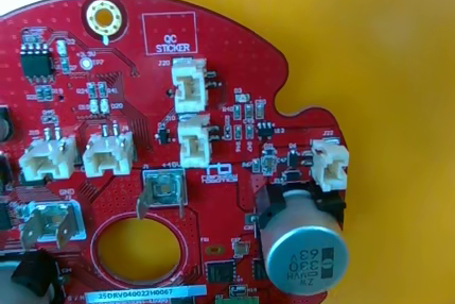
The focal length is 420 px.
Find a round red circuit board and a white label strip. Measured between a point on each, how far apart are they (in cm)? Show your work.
Round red circuit board: pixel (53, 69), depth ~ 7.7 cm
White label strip: pixel (140, 296), depth ~ 9.8 cm
Gap in the image plane ~ 5.0 cm
Depth gap = 9.8 - 7.7 = 2.1 cm
Straight-line distance = sqrt(gap in the image plane**2 + depth gap**2) = sqrt(5.0**2 + 2.1**2) = 5.4 cm
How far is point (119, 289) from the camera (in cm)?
9.7
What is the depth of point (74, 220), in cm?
8.9
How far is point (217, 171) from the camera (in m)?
0.088
